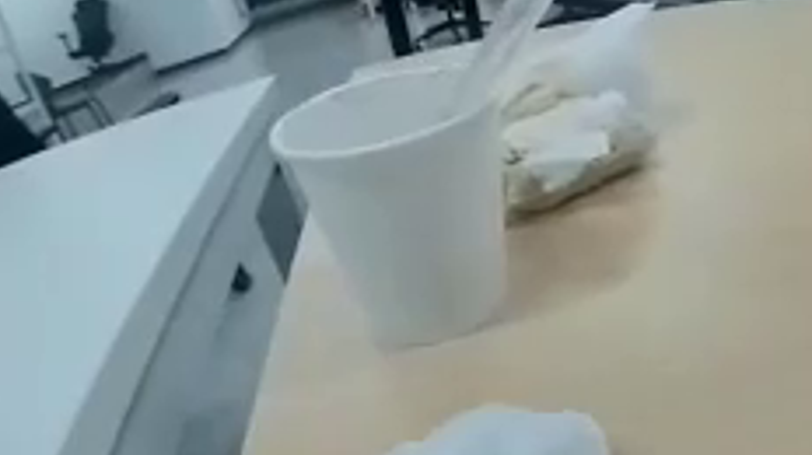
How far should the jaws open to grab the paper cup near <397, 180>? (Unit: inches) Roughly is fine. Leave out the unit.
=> 2
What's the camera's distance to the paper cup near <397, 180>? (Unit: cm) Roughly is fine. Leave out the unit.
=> 13
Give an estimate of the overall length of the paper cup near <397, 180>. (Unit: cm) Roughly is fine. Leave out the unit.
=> 9
